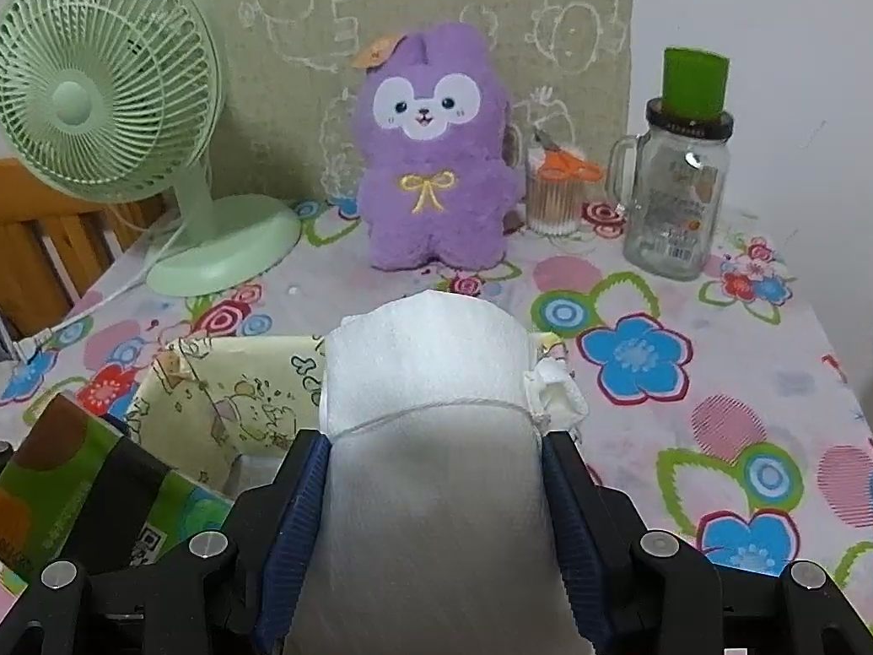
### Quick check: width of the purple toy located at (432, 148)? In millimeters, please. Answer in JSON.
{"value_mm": 119}

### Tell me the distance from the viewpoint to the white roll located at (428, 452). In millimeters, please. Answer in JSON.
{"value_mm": 103}

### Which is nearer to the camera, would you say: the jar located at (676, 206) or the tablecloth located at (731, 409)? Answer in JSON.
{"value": "tablecloth"}

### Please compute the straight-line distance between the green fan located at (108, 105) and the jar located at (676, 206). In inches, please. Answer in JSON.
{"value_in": 17.0}

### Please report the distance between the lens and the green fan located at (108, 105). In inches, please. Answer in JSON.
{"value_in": 11.6}

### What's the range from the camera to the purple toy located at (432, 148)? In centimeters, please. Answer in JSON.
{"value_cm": 40.3}

